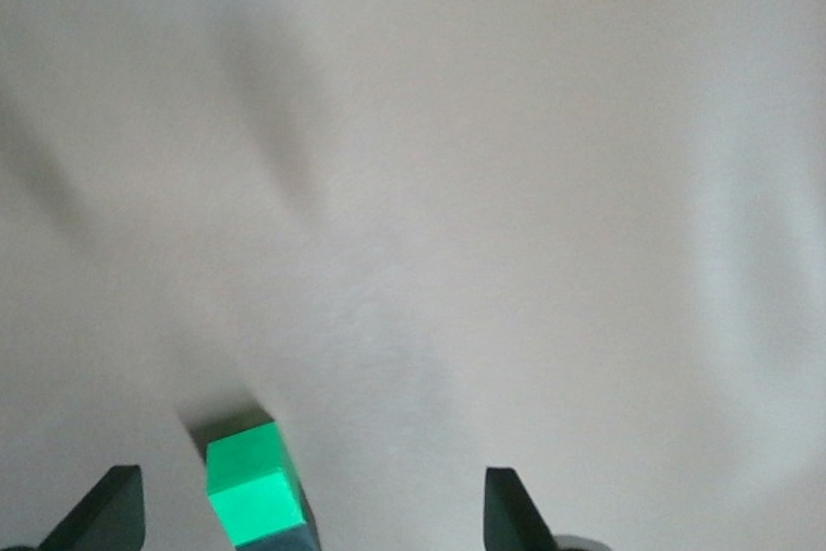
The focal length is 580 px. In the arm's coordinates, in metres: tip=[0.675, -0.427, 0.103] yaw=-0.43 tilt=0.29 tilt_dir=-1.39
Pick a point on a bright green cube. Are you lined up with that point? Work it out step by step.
Bright green cube: at (252, 479)
Going straight down, the gripper lands at: (288, 355)
Offset right in the picture ≈ -0.019 m
Offset up in the picture ≈ -0.035 m
Picture right, in the arm's axes = (cos(yaw), sin(yaw)) = (cos(-0.43), sin(-0.43)) = (0.909, -0.417)
Picture up, in the arm's axes = (-sin(yaw), cos(yaw)) = (0.417, 0.909)
Move = offset right × picture right + offset up × picture up = -0.019 × (0.909, -0.417) + (-0.035) × (0.417, 0.909) = (-0.032, -0.024) m
Goal = tip + move = (0.675, -0.427) + (-0.032, -0.024) = (0.643, -0.451) m
Length of the move = √((-0.032)² + (-0.024)²) = 0.040 m
Lined up (within 0.02 m)? 0.040 ≥ 0.02, so no
